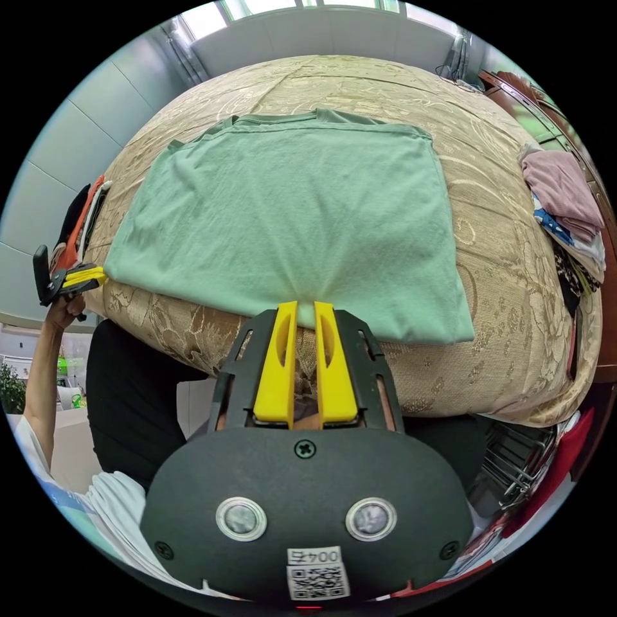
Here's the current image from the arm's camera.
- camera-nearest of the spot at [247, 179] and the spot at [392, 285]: The spot at [392, 285]
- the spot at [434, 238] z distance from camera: 15.6 centimeters
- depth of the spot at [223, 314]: 19.4 centimeters
